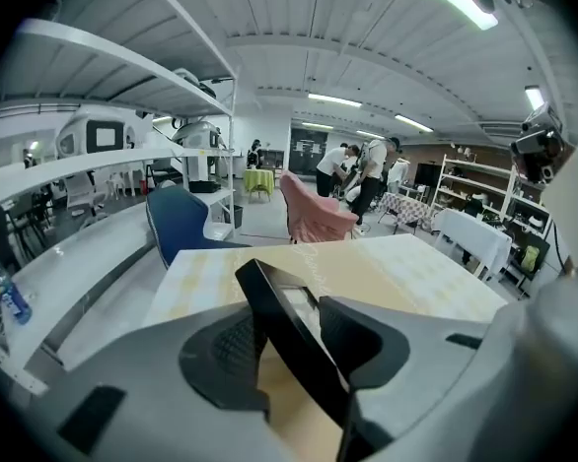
<question>Can you estimate how far point <339, 218> is from point <283, 153>? Answer in centimeters. Number only.</question>
<answer>424</answer>
<question>I'm trying to figure out if point <350, 215> or point <181, 276> is closer to the camera. Which?</question>
<answer>point <181, 276></answer>
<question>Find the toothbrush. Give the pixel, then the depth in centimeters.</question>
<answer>Toothbrush not found</answer>
<question>Is there a pink-draped chair in view?</question>
<answer>Yep</answer>
